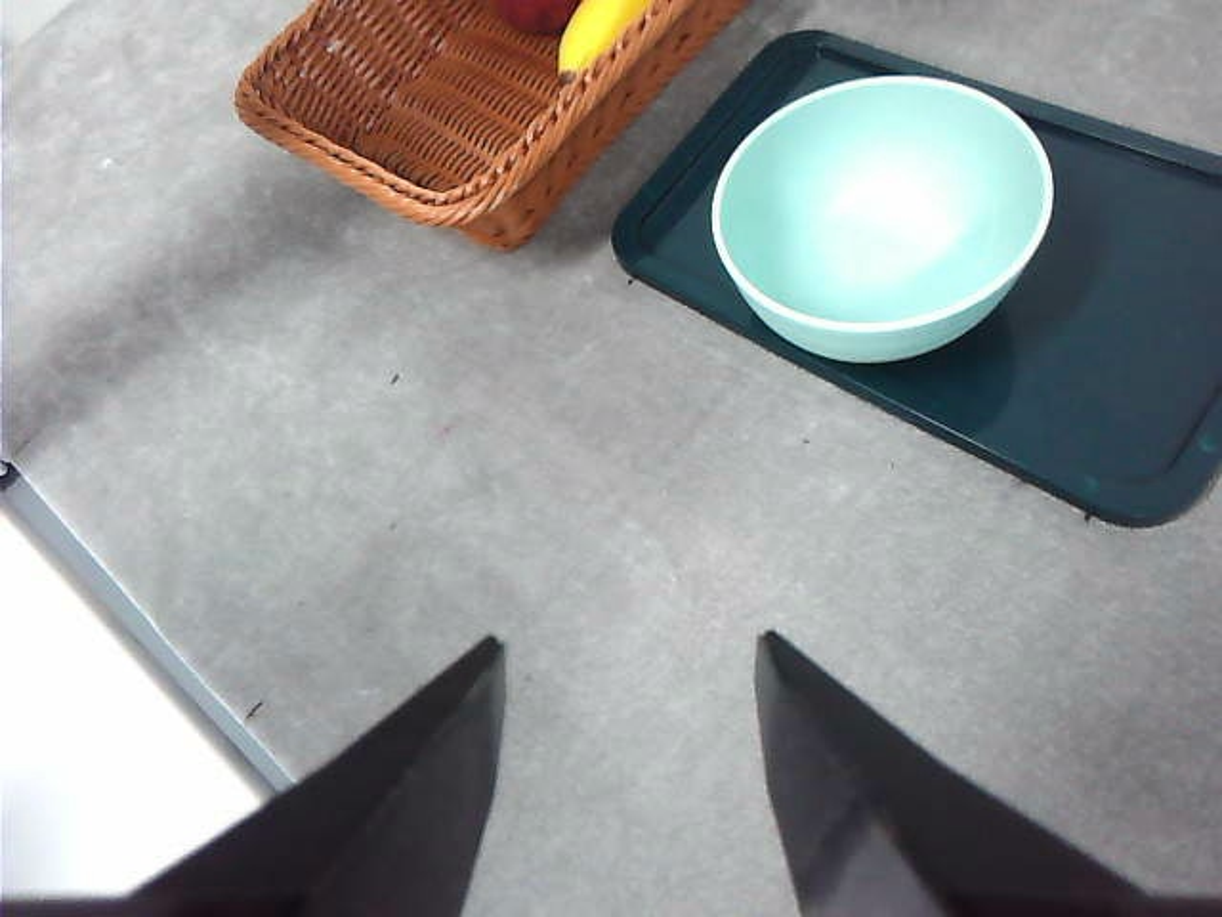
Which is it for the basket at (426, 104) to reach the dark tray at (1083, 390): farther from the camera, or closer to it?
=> Closer.
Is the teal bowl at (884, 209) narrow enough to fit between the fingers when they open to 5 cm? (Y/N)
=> N.
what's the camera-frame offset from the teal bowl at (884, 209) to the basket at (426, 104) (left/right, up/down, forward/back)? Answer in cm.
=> Left: 22.3 cm, up: 9.0 cm, forward: 11.0 cm.
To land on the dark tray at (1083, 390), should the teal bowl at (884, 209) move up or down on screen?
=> Down.
